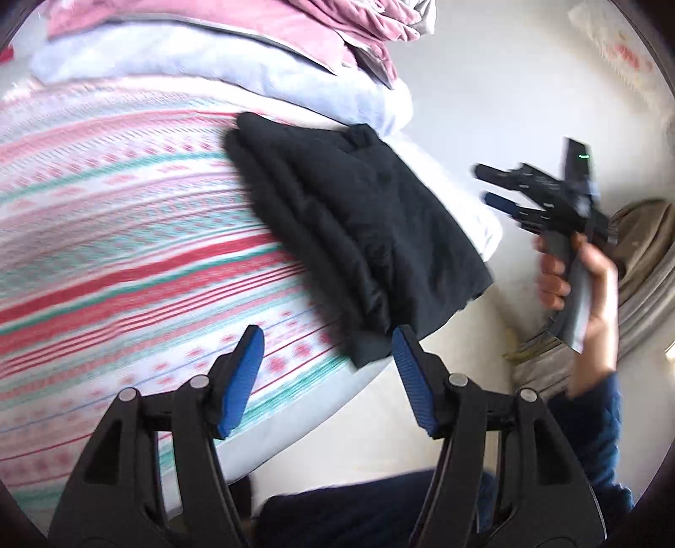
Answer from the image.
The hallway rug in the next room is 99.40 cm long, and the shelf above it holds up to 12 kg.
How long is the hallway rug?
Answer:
The hallway rug is 99.40 cm long.
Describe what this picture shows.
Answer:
A black garment lies folded on a bed with a colourful striped cover, with pillows behind it, gripper jaws in the foreground and a person's hand holding another gripping device on the right.
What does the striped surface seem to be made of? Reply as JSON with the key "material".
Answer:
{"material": "fabric"}
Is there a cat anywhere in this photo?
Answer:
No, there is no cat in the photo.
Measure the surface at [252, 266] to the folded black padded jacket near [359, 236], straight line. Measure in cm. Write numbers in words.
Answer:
Ten centimetres
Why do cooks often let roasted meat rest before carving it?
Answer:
Resting helps the meat keep more of its juices when it is cut.
